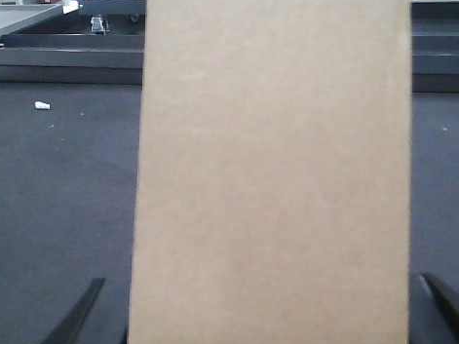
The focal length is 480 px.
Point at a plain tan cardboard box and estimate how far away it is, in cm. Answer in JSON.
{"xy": [270, 201], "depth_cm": 8.2}
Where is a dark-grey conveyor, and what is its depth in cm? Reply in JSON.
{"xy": [32, 193], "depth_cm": 73.7}
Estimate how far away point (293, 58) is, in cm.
8.3
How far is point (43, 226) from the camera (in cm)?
65.8
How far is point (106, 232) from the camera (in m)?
0.639
